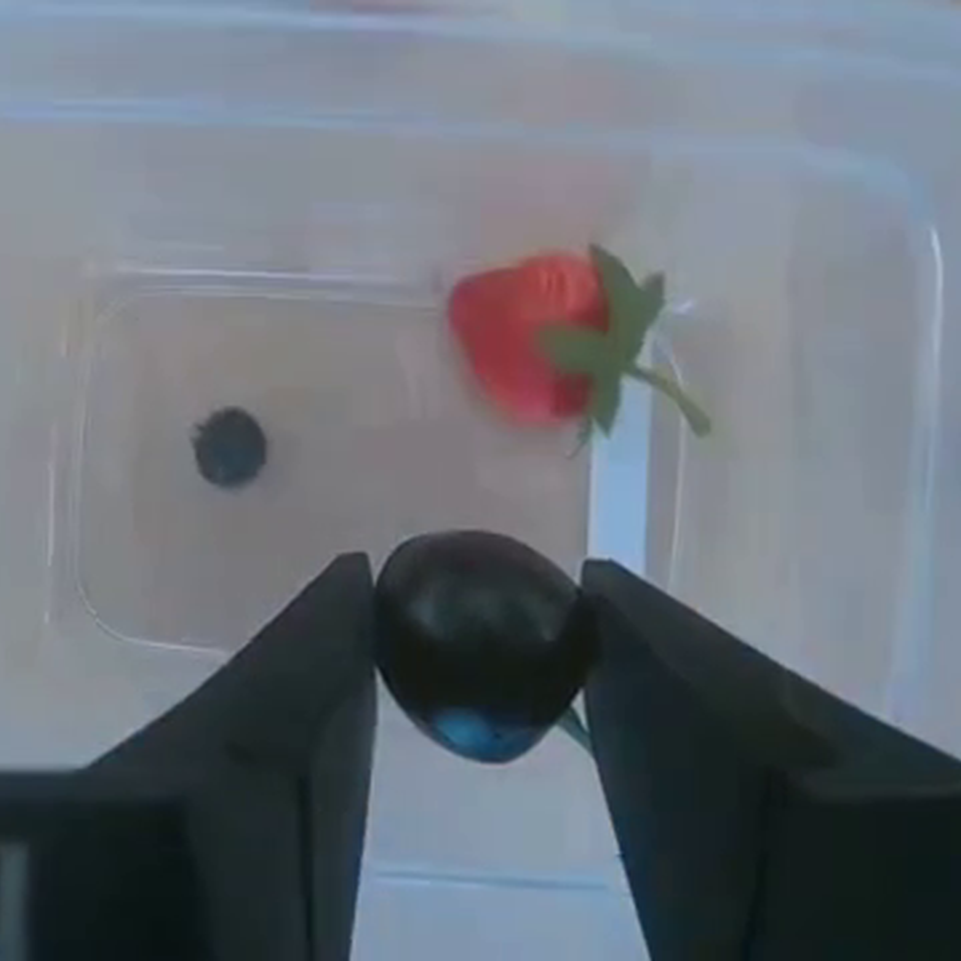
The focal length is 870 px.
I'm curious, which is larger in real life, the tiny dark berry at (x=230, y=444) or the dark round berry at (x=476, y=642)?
dark round berry
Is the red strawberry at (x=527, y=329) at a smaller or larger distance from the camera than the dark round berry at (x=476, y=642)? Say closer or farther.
farther
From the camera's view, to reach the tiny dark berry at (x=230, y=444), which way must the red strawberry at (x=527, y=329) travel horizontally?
left
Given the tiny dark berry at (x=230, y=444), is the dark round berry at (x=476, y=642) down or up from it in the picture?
down
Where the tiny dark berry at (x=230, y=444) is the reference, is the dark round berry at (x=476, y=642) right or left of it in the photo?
right
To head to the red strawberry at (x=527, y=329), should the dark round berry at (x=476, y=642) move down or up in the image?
up
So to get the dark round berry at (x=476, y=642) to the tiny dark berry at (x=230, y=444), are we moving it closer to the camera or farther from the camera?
farther
